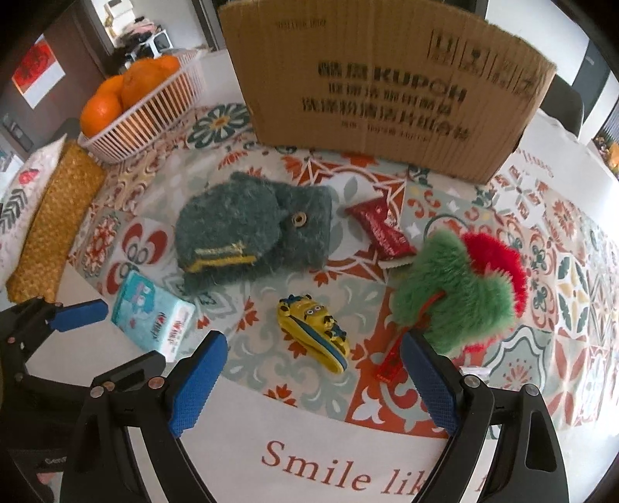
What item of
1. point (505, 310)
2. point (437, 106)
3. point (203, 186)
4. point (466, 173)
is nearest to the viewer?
point (505, 310)

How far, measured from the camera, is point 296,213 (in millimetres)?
165

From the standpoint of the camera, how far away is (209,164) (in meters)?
0.223

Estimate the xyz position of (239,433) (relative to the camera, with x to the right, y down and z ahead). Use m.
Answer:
(-0.054, 0.123, 0.137)

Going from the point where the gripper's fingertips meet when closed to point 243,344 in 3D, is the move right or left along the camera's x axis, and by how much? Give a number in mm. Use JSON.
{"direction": "left", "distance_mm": 51}

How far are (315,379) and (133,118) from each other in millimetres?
364

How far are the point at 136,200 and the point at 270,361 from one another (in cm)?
24.4

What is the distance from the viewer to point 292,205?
0.169 m

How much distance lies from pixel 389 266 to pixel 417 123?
0.113 meters

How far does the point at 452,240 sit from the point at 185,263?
176mm

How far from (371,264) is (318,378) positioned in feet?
0.293

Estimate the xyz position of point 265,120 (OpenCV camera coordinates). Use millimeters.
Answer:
(-41, -128, 179)

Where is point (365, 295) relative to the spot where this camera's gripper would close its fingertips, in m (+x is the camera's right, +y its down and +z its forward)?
(0.036, -0.017, 0.034)

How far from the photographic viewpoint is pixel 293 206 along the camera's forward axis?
0.169 metres

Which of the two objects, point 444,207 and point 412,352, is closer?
point 412,352

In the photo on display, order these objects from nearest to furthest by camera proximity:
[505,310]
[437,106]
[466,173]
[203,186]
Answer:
1. [505,310]
2. [437,106]
3. [466,173]
4. [203,186]

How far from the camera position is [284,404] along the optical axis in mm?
144

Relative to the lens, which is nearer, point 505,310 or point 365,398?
point 505,310

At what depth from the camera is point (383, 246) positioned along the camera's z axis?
0.514 feet

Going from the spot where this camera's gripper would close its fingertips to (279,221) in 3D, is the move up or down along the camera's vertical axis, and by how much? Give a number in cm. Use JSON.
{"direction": "up", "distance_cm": 6.8}

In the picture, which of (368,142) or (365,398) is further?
(368,142)

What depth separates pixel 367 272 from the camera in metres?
0.169

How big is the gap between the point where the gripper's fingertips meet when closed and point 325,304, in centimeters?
3.7

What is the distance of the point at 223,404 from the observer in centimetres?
14.6

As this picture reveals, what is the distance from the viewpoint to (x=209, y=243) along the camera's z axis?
0.494 feet

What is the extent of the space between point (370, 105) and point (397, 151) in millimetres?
52

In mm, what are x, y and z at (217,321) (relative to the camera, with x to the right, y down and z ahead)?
(-72, 41, 167)
